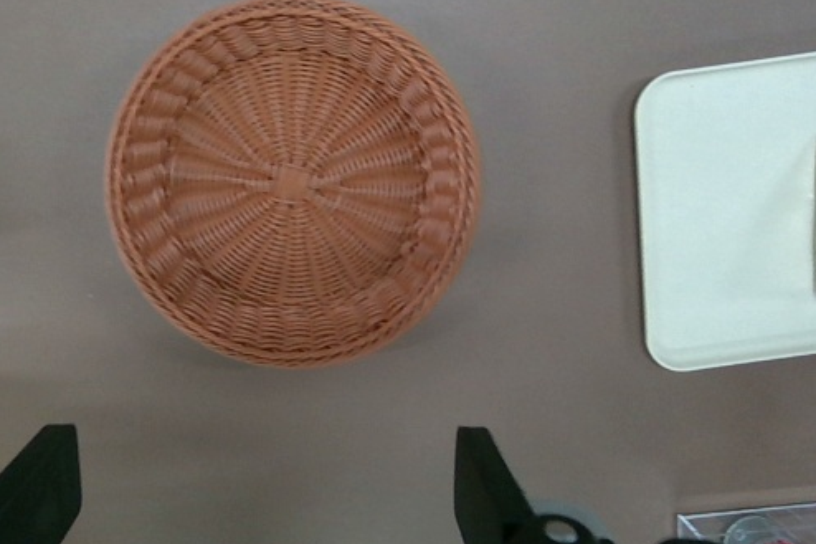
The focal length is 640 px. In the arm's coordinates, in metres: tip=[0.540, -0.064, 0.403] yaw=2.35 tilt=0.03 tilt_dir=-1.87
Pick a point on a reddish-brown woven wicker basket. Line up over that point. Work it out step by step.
Reddish-brown woven wicker basket: pixel (291, 162)
Going straight down, the gripper lands at: (309, 227)
Error right in the picture ~ -0.014 m
Error up in the picture ~ 0.056 m
Picture right, in the arm's axes = (cos(yaw), sin(yaw)) = (cos(2.35), sin(2.35)) = (-0.703, 0.711)
Picture up, in the arm's axes = (-sin(yaw), cos(yaw)) = (-0.711, -0.703)
Move = error right * picture right + error up * picture up = -0.014 * (-0.703, 0.711) + 0.056 * (-0.711, -0.703) = (-0.030, -0.049) m
New position = tip + move = (0.540, -0.064) + (-0.030, -0.049) = (0.510, -0.113) m
Length of the move = sqrt((-0.030)**2 + (-0.049)**2) = 0.057 m
Lined up to begin with (within 0.02 m)? 0.057 >= 0.02, so no
